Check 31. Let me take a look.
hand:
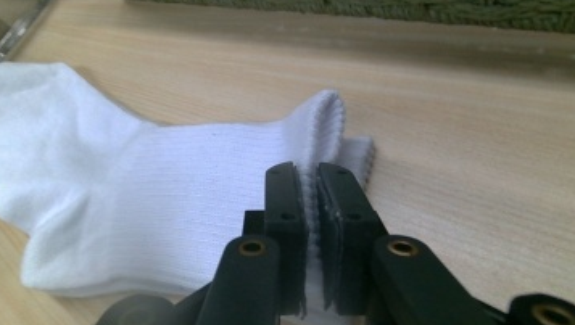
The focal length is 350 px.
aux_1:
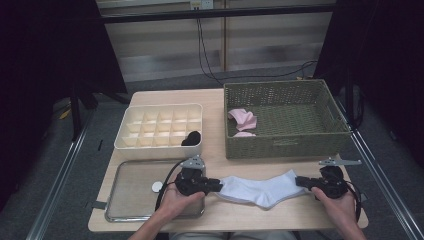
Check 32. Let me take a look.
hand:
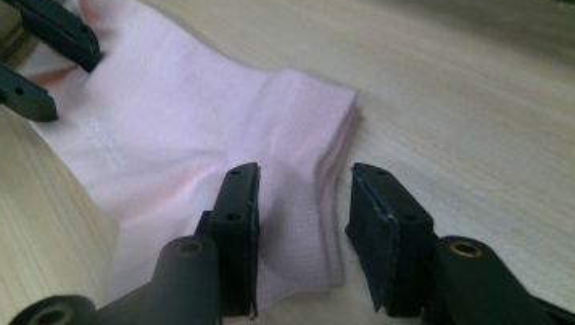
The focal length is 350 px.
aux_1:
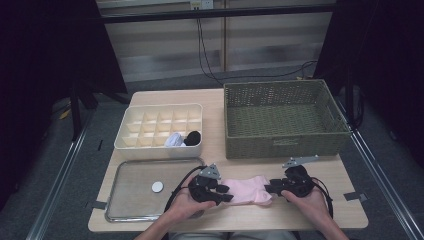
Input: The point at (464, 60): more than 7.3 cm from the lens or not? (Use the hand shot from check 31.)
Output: yes
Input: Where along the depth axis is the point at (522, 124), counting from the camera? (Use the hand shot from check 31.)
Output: 12.4 cm
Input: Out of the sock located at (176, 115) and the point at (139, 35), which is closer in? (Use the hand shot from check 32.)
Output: the sock located at (176, 115)
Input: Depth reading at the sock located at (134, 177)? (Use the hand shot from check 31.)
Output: 15.9 cm
